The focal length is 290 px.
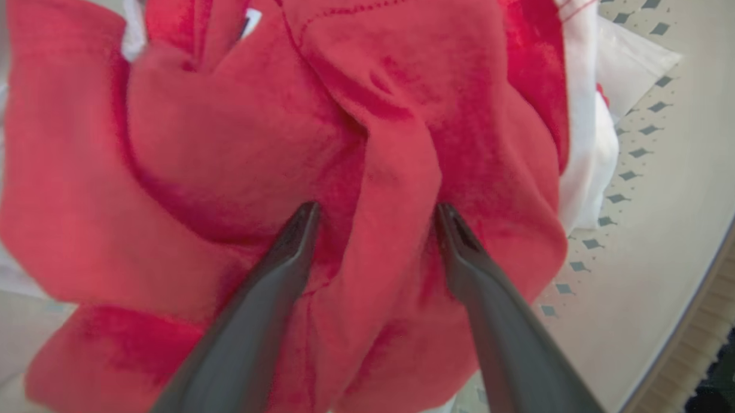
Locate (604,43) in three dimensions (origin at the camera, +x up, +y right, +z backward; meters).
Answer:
(0.074, 0.108, -0.127)

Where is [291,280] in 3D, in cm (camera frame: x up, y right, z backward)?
(-2.0, -2.1, -8.2)

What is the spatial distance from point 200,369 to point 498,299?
67 mm

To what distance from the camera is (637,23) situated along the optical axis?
123 mm

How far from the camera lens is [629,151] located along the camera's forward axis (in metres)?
0.122

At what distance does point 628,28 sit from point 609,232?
0.094m

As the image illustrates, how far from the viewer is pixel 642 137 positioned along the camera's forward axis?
120mm

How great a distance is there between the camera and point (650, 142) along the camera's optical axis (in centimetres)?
11.7

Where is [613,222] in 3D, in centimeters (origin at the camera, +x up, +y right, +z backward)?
(-0.6, 10.1, -11.8)

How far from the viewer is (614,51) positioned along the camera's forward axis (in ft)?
0.409

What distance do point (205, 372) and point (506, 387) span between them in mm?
60

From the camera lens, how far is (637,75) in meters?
0.122

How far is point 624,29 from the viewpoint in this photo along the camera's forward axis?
0.124 meters

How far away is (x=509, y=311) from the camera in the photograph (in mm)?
69

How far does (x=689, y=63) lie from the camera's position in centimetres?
10.9
